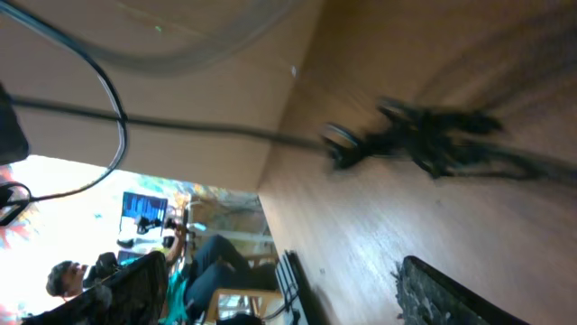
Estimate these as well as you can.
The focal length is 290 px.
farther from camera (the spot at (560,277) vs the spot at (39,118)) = spot at (39,118)
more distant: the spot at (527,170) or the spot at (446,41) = spot at (446,41)
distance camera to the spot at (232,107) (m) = 0.816
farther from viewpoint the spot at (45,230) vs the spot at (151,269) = spot at (45,230)
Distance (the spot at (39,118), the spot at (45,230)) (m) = 2.183
